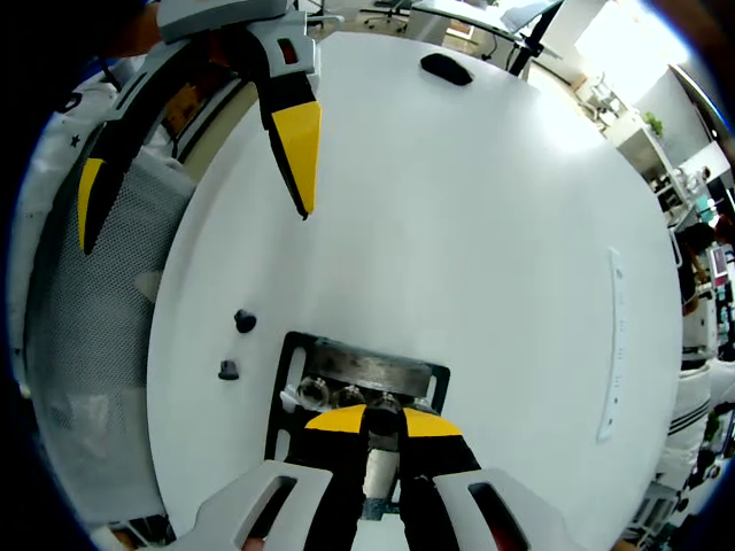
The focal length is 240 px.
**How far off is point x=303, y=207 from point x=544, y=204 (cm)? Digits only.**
30.2

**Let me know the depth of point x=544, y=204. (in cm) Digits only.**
24.7

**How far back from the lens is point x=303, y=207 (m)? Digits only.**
0.087

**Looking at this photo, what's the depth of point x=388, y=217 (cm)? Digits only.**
21.5

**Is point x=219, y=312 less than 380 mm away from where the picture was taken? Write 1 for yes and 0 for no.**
1

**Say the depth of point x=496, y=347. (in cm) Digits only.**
20.4

